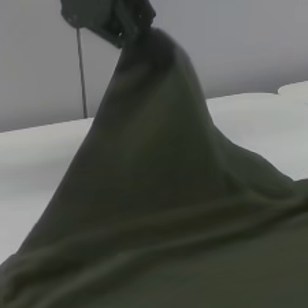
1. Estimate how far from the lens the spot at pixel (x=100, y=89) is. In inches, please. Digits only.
34.4
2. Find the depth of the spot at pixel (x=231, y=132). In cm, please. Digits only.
76.7
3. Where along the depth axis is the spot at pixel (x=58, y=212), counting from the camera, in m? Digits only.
0.545
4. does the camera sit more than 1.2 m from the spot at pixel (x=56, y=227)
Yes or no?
No
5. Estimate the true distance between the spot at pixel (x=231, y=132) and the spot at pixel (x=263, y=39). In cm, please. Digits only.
21.2
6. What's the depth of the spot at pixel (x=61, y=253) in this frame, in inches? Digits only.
19.3
